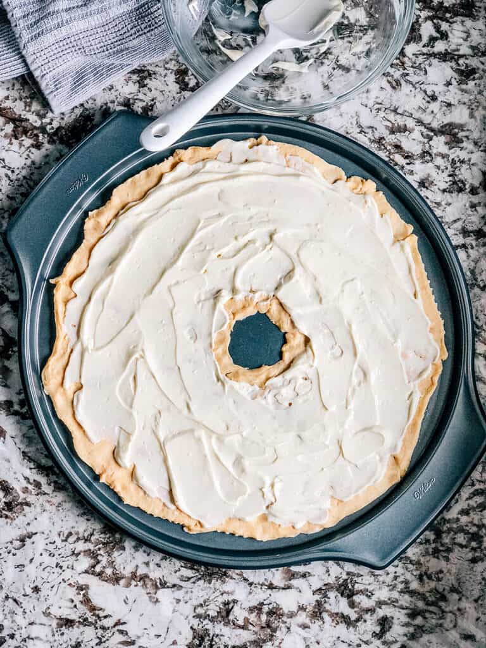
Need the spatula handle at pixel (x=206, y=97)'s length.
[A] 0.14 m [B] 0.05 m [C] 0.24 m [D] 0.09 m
A
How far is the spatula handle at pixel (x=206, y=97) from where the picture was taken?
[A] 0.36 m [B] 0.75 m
B
